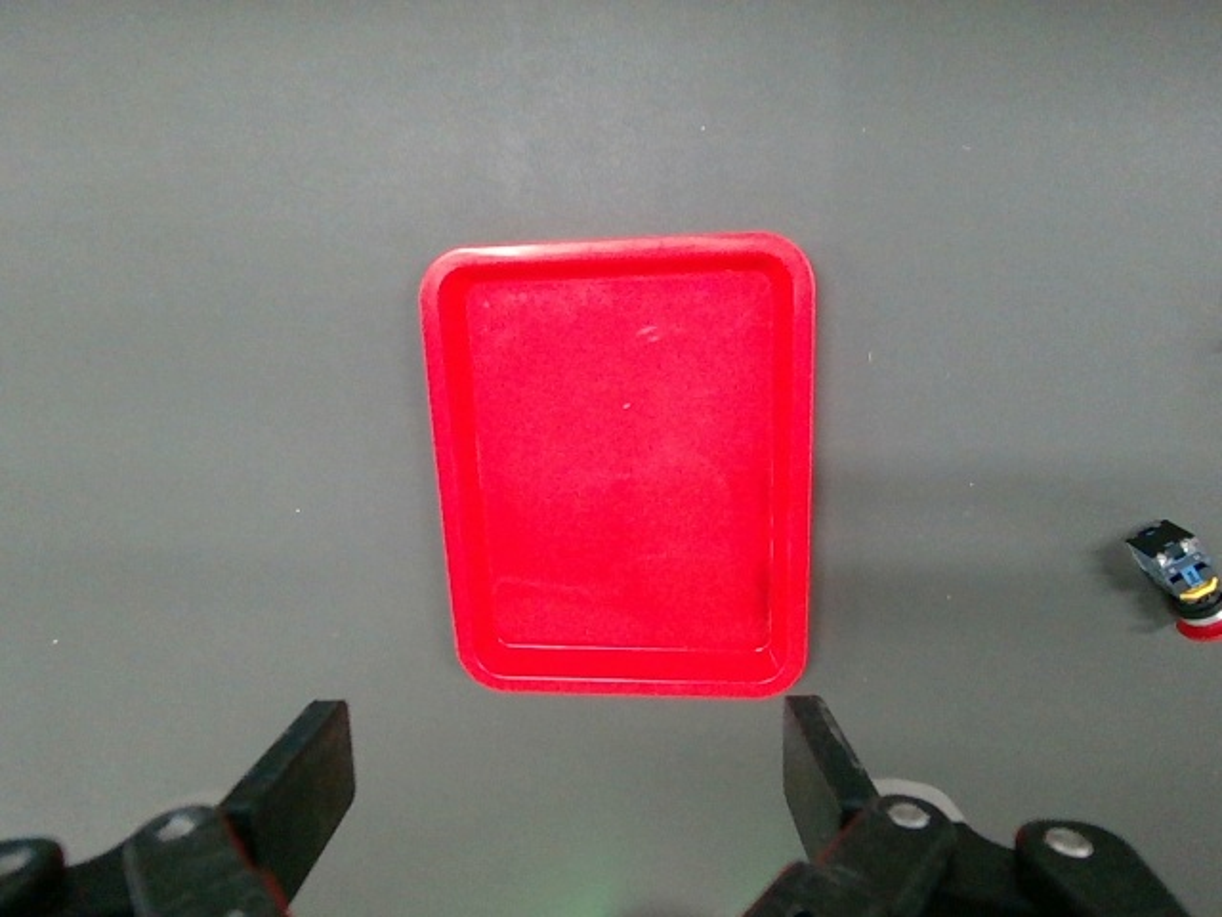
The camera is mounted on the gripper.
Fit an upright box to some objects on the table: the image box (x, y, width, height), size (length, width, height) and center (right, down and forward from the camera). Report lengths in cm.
red plastic tray: [420, 233, 393, 464], [32.7, 26.5, 2.2], [0.6, 1.5, 53.4] cm

